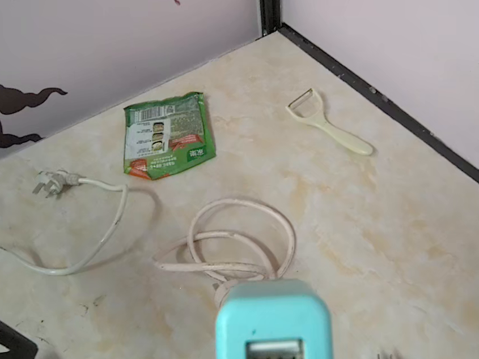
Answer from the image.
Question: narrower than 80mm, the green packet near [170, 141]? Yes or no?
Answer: no

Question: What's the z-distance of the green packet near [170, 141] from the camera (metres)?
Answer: roughly 0.55m

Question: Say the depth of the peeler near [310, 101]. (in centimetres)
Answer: roughly 60cm

